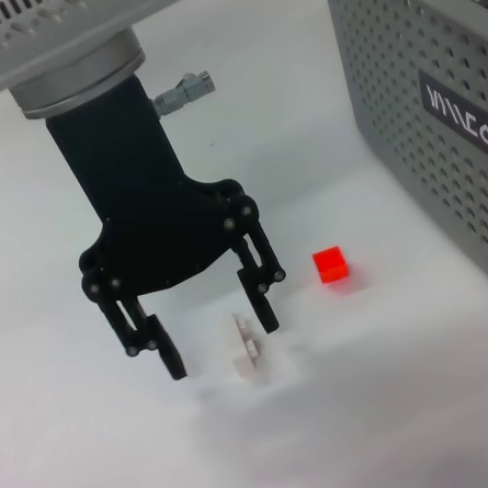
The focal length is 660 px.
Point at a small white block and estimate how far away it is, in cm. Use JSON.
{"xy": [248, 349], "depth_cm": 35.3}
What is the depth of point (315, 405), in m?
0.330
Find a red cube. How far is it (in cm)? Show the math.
Pixel: (328, 264)
Edges: (325, 250), (338, 281)
Size in the image = sqrt((338 - 325)^2 + (281 - 250)^2) = 34 px
True size: about 1.9 cm
Depth = focal length * true size / size in the image = 660 * 1.9 / 34 = 36.9 cm
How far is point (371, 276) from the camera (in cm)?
37.1
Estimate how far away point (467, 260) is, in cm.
35.7
